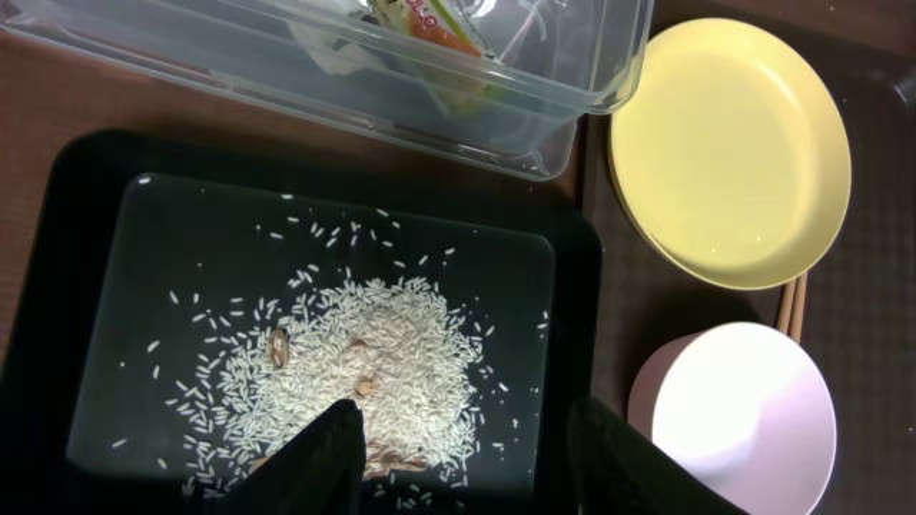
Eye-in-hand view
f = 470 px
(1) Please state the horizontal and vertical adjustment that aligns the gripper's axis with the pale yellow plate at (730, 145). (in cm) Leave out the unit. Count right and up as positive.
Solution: [19.1, 0.0]
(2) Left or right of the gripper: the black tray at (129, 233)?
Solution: left
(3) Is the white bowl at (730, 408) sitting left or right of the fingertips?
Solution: right
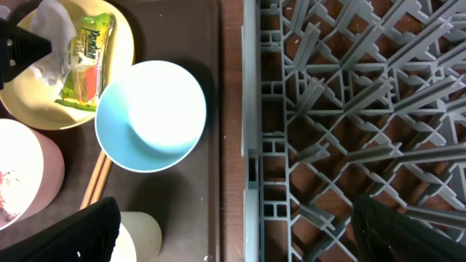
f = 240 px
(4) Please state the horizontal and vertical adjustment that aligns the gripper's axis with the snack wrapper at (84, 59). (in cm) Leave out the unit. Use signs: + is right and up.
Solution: [-19.0, 2.9]
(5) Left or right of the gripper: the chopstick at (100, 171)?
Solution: left
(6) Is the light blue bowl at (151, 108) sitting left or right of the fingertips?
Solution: left
